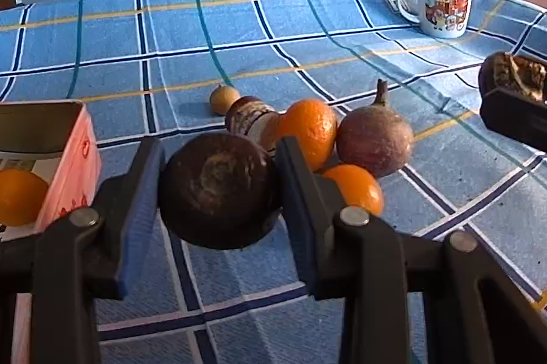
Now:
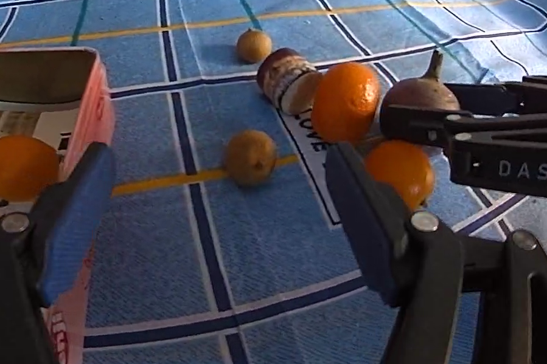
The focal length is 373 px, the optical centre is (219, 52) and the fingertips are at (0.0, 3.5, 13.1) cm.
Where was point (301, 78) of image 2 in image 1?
[261, 118]
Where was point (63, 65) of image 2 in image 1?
[55, 118]
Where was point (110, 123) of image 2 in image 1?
[96, 165]
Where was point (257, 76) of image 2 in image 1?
[226, 123]
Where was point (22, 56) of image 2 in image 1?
[20, 107]
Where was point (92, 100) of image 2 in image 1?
[78, 140]
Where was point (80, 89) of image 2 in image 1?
[67, 133]
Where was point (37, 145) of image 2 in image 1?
[33, 178]
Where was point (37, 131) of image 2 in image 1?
[34, 170]
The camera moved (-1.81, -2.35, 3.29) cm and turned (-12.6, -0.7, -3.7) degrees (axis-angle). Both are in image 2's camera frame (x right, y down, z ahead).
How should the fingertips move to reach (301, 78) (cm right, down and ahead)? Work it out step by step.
Match in image 1: (261, 118)
Lens distortion: small
Corrected for the turn = (261, 118) rotated by (12.6, 0.7, 3.7) degrees = (263, 38)
Parallax in y = 38 − 78 = -40 px
Pixels from centre = 38 − 52 = -14 px
Depth = (focal length × move down − pixels from centre × move ahead) ÷ parallax = (373 × (-2.35) − (-14) × 3.29) ÷ (-40) = (-876.55 − (-46.06)) ÷ (-40) = -830.49 ÷ (-40) = 20.8 cm
Right of the camera = (x − centre x) × depth ÷ focal length = (301 − 219) × 20.8 ÷ 373 = 4.6 cm
Down from the camera = (y − centre y) × depth ÷ focal length = (78 − 52) × 20.8 ÷ 373 = 1.4 cm
From the fingertips = (right, down, depth) − fingertips = (4.6, 1.4, 20.8) − (0.0, 3.5, 13.1) = (4.6, -2.1, 7.7) cm
Between the fingers? no
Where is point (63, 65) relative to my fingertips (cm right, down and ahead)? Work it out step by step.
Match in image 1: (55, 118)
Lens distortion: too large to triangulate
Depth by eye ≈ 20.6 cm
Right of the camera ≈ -9.2 cm
Down from the camera ≈ 0.8 cm
From the fingertips = (right, down, depth) − fingertips = (-9.2, 0.8, 20.6) − (0.0, 3.5, 13.1) = (-9.2, -2.7, 7.5) cm
Between the fingers? no
